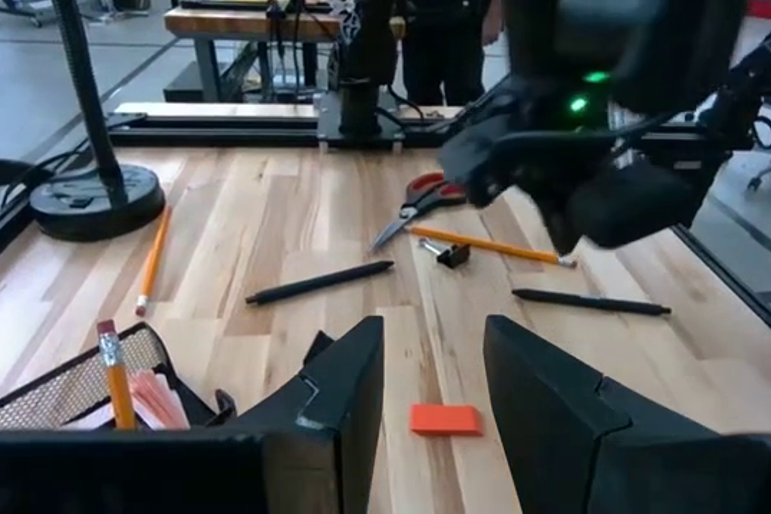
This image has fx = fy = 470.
Prompt: Relative to the gripper, is the pencil near (114, 374) on the left?
Response: Yes

Prompt: Using the camera on the wrist, should the hand be nudged up or down to point right at the pencil near (114, 374)?
Response: Down

Prompt: How far ahead, along the approach direction, is the pencil near (114, 374) from the gripper fingers?
Response: Around 0.077m

